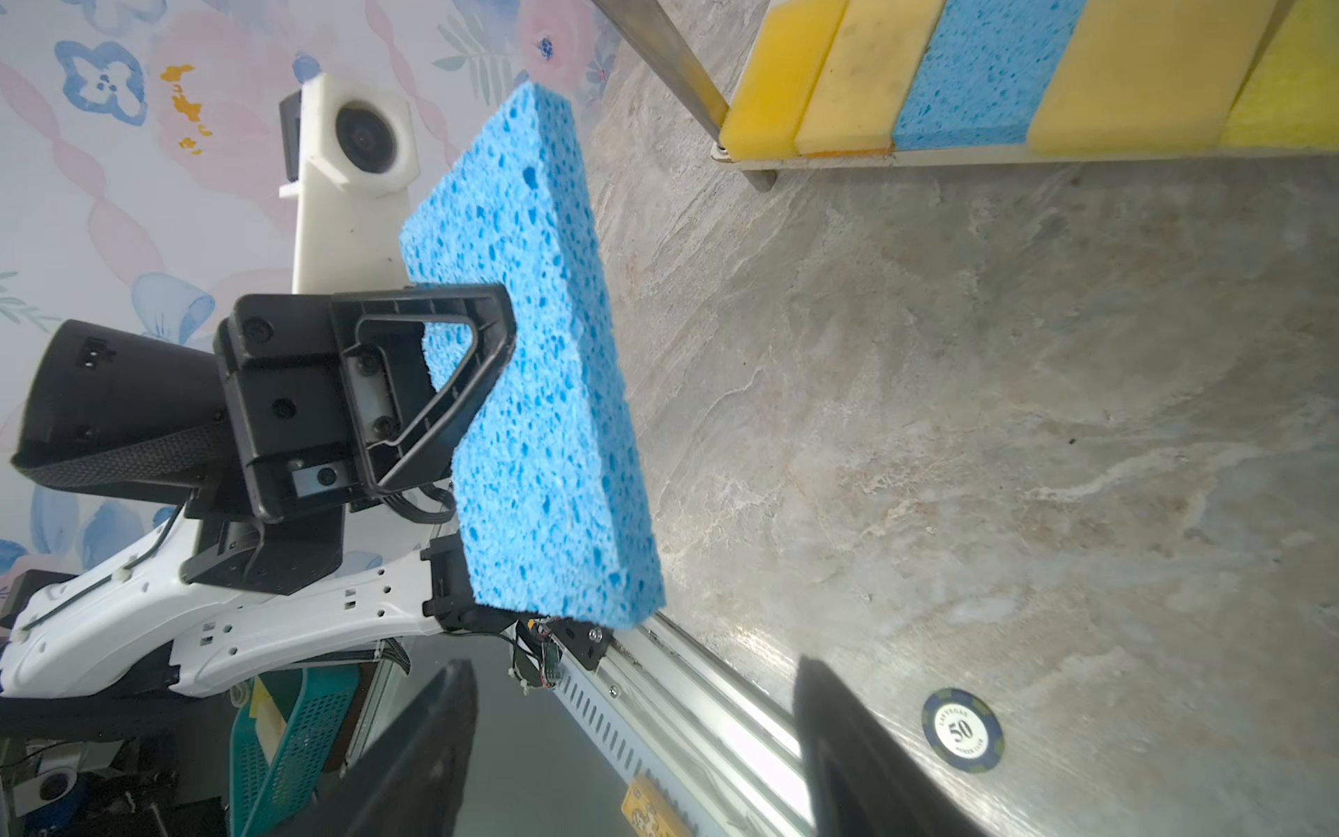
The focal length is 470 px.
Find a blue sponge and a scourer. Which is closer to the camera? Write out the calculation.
Blue sponge: at (551, 492), depth ~ 12.0 cm
Scourer: at (1155, 65), depth ~ 22.1 cm
Compare the depths: 12.0 < 22.1
Closer: blue sponge
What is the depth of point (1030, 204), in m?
0.314
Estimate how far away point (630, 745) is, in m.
0.423
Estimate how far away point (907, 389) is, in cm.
33.9
